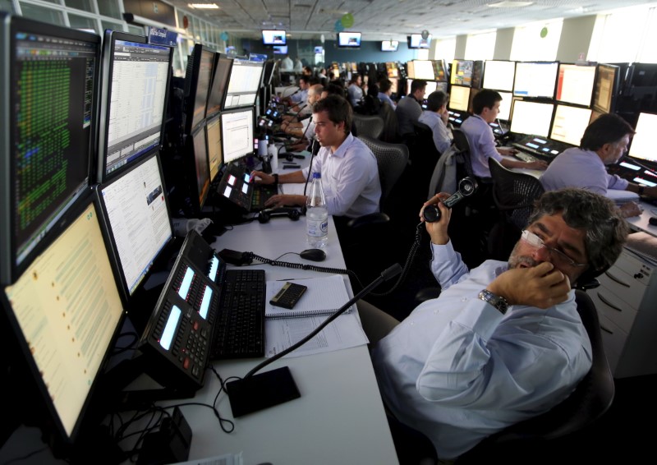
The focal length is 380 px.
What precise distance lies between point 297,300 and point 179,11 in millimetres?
12486

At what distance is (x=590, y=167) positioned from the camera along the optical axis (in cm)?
225

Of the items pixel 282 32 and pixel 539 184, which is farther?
pixel 282 32

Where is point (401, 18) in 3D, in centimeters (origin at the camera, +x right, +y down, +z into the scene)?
(235, -693, 1228)

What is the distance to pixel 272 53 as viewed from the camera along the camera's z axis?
21.4m

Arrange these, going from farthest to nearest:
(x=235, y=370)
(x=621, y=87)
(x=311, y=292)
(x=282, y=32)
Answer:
(x=282, y=32) → (x=621, y=87) → (x=311, y=292) → (x=235, y=370)

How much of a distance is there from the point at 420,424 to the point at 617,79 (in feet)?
9.45

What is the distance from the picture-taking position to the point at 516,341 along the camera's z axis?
93cm

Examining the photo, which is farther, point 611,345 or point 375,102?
point 375,102

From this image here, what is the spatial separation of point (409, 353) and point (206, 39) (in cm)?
1732

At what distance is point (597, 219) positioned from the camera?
101cm

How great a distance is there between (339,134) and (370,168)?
0.33 m

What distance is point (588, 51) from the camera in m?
9.91

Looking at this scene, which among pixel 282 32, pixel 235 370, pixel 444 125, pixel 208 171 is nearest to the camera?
pixel 235 370

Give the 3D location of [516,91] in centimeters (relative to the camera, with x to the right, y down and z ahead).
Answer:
(198, -149, 401)

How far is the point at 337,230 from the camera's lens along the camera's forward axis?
7.25 feet

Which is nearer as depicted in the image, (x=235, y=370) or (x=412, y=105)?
(x=235, y=370)

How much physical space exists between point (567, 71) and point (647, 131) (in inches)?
41.6

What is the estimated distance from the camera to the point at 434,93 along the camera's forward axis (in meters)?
4.48

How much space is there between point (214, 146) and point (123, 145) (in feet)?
3.68

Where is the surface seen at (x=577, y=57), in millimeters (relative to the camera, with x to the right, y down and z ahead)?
(6504, -4575, 9898)

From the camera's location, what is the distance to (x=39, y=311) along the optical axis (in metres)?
0.58

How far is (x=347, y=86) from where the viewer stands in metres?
9.70
